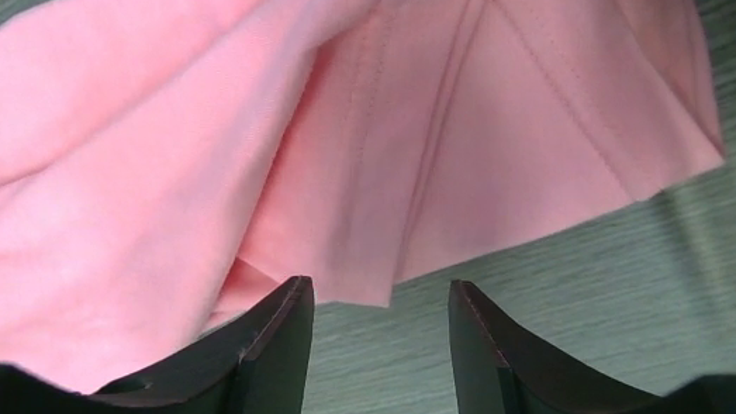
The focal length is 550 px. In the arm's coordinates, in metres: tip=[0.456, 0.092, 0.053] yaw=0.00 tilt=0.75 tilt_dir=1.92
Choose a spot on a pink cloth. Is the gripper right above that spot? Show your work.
Pink cloth: at (375, 89)
Going straight down, the gripper lands at: (404, 268)
Error right in the picture ≈ -0.007 m
Error up in the picture ≈ 0.055 m
Picture right, in the arm's axes = (cos(yaw), sin(yaw)) = (cos(0.00), sin(0.00)) = (1.000, 0.000)
Picture up, in the arm's axes = (-sin(yaw), cos(yaw)) = (0.000, 1.000)
Move = error right × picture right + error up × picture up = -0.007 × (1.000, 0.000) + 0.055 × (0.000, 1.000) = (-0.007, 0.055) m
Target = tip + move = (0.456, 0.092) + (-0.007, 0.055) = (0.449, 0.147) m
Distance to move = √((-0.007)² + 0.055²) = 0.055 m
Lined up (within 0.02 m)? 0.055 ≥ 0.02, so no
